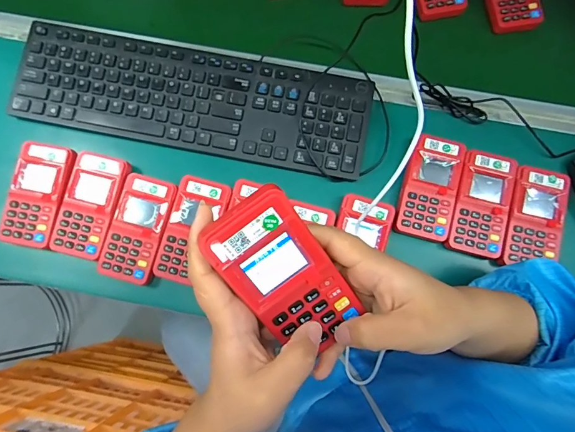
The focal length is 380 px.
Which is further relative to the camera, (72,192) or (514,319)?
(72,192)

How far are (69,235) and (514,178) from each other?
512 millimetres

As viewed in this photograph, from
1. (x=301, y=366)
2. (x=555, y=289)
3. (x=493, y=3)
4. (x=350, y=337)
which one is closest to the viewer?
(x=301, y=366)

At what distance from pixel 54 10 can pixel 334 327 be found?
0.555 m

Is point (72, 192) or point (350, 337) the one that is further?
point (72, 192)

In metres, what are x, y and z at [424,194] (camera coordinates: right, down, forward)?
(0.158, -0.025, 0.442)

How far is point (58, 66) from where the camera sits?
470 millimetres

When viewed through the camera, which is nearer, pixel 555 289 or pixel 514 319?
pixel 514 319

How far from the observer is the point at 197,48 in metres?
0.478

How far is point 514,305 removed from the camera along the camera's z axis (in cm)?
31.1

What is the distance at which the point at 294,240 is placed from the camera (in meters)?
0.239

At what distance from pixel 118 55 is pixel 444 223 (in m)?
0.441

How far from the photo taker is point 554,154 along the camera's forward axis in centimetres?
45.2

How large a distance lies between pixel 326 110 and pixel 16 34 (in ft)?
1.396

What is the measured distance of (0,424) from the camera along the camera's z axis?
46.4cm

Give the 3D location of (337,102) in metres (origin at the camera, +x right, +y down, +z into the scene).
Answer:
(0.060, -0.137, 0.462)

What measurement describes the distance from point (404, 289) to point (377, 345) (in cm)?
3.9

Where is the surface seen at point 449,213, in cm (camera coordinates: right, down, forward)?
(18.5, -0.3, 43.7)

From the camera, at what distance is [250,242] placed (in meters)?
0.230

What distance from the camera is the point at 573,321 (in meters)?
0.319

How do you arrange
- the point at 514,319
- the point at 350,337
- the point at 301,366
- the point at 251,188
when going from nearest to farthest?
the point at 301,366 < the point at 350,337 < the point at 514,319 < the point at 251,188

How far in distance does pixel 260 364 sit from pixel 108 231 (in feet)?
0.932

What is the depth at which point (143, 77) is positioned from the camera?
0.468 m
